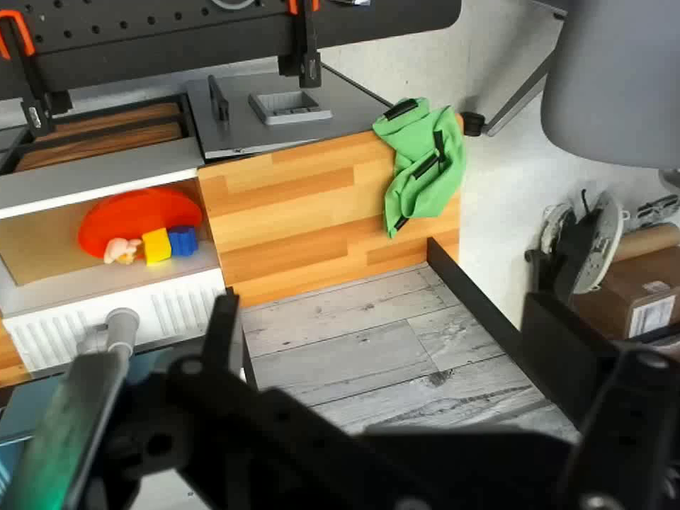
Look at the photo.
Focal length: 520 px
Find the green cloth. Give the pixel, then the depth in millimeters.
x=427, y=189, 790mm

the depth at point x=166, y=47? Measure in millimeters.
roughly 542mm

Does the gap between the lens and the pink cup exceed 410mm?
I don't see the pink cup anywhere in the frame.

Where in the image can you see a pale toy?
x=120, y=248

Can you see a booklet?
no

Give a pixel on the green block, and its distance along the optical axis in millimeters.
I don't see any green block in this image.

